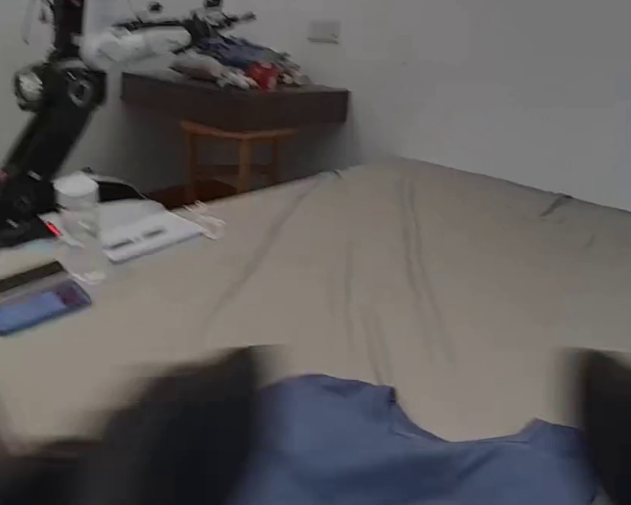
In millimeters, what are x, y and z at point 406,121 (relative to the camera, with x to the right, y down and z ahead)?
(348, -509, 1613)

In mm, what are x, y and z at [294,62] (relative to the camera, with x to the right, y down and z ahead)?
(-122, -865, 1890)

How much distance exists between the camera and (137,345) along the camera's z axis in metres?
0.57

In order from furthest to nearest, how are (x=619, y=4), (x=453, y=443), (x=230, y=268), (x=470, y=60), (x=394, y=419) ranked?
(x=470, y=60) → (x=619, y=4) → (x=230, y=268) → (x=394, y=419) → (x=453, y=443)

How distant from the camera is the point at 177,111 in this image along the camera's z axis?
62.03 inches

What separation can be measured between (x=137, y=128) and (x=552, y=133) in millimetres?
1880

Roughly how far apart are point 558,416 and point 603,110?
1.12 metres

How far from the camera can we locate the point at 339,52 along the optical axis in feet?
5.62

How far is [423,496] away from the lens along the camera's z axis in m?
0.37

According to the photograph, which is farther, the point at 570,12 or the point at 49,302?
the point at 570,12

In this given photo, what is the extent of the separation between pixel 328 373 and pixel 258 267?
29.7 centimetres

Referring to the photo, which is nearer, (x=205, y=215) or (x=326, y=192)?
(x=205, y=215)

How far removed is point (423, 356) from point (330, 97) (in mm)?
1328

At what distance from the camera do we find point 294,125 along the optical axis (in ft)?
5.18

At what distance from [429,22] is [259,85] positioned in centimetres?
68.1

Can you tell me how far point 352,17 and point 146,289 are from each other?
4.753ft

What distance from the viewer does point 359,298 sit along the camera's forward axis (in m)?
0.72

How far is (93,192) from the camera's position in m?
0.65

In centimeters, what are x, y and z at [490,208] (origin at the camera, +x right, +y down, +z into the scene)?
(48.9, -11.4, 114.3)

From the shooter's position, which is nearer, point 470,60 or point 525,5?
point 525,5

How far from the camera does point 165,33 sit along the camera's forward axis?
46.32 inches

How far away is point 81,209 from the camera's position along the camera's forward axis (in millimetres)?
635

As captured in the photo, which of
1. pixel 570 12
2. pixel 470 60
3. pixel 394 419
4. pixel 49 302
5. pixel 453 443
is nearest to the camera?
pixel 453 443
